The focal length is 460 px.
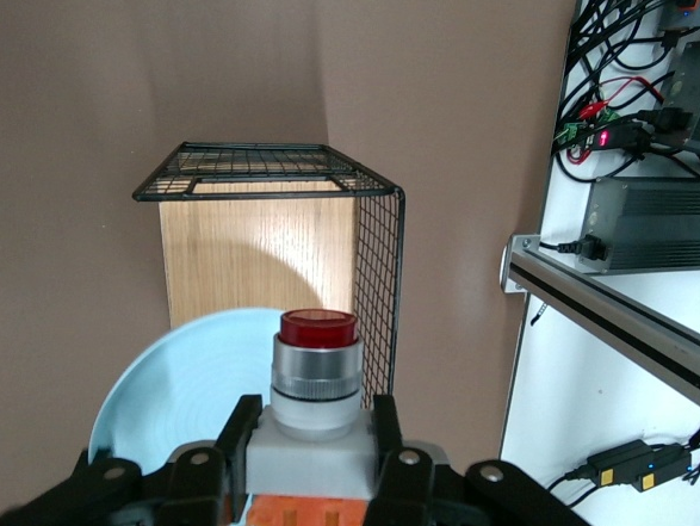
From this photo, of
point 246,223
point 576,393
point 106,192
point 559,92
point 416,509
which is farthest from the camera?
point 576,393

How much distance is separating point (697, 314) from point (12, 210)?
938 millimetres

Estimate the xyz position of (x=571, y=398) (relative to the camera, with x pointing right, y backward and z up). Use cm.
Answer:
(34.6, -72.0, -21.2)

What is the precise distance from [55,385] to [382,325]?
0.421 meters

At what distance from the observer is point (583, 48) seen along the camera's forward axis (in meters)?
0.536

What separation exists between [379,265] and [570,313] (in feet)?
0.880

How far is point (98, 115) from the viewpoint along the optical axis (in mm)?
448

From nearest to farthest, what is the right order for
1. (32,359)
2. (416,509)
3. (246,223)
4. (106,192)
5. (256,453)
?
(416,509) < (256,453) < (246,223) < (106,192) < (32,359)

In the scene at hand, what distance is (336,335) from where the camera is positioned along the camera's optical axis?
0.440 feet

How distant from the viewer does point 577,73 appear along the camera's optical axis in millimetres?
550

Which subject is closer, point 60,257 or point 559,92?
point 60,257

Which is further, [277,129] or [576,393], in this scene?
[576,393]

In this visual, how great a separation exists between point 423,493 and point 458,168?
1.625 feet

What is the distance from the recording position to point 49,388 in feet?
1.721

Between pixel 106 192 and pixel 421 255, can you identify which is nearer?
pixel 106 192

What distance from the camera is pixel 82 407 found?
542mm

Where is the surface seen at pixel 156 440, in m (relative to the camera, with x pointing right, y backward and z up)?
(-0.133, -0.316, -0.123)

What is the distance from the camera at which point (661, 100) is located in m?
0.585

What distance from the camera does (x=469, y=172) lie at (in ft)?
1.826

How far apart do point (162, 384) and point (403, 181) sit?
0.347 m

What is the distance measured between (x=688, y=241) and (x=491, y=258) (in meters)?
0.261

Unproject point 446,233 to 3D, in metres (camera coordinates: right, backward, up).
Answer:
(0.120, -0.576, 0.037)

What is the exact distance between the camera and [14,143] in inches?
17.30
